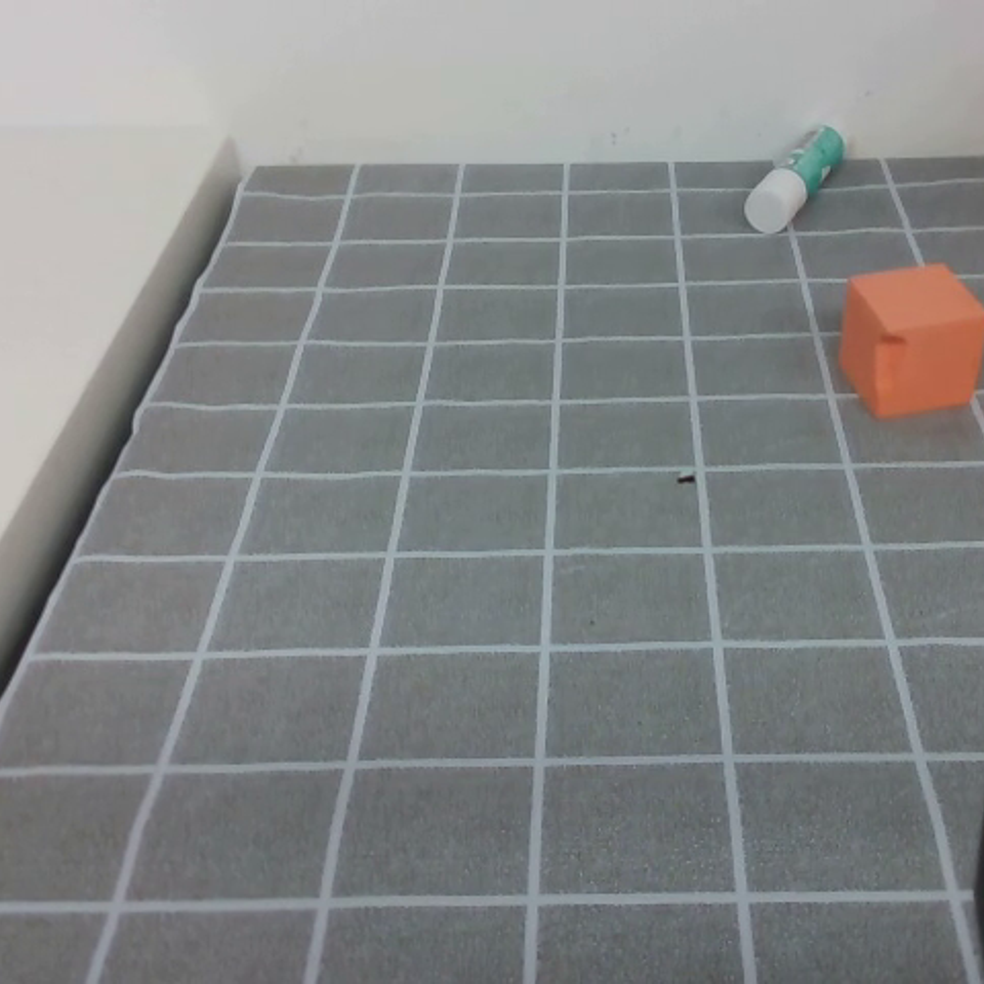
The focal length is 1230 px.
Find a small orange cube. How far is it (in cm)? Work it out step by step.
Position in the image: (915, 341)
Endpoints: (904, 270), (924, 410)
Size in the image = √((924 - 904)² + (410 - 270)²) = 141 px
Actual size ≈ 5.0 cm
Distance = focal length × actual size / size in the image = 1230 × 5.0 / 141 = 43.6 cm
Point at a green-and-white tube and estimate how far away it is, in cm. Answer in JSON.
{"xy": [794, 181], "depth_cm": 52.7}
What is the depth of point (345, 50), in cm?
55.7
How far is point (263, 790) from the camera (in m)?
0.32
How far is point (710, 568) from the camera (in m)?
0.38
